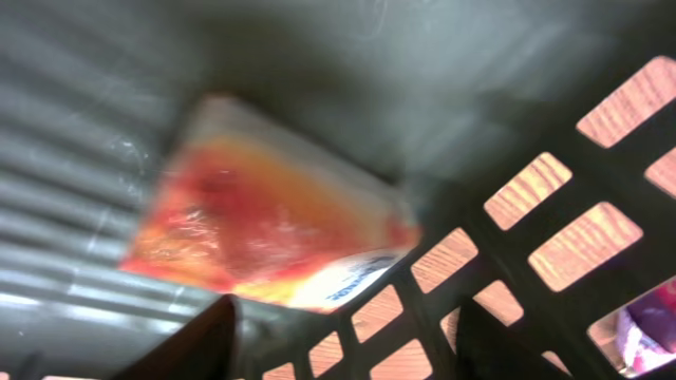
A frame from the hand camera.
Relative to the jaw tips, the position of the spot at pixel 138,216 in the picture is higher.
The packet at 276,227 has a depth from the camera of 10.3 centimeters.
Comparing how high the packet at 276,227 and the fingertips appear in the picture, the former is higher.
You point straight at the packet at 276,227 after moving 1.8 centimeters to the left and 1.7 centimeters up.
